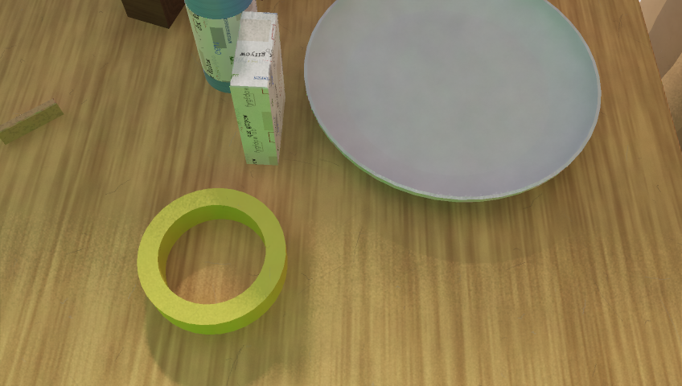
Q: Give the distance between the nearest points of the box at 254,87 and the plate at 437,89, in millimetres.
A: 17
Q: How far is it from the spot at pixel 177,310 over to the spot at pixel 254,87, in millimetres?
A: 159
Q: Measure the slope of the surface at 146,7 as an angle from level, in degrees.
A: 90
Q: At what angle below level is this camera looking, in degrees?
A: 62
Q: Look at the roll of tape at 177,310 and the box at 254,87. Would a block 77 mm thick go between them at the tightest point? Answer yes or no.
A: no
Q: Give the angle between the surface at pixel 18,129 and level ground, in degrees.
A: 90
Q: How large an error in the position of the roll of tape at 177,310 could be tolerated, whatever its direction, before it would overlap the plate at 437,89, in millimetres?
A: 73
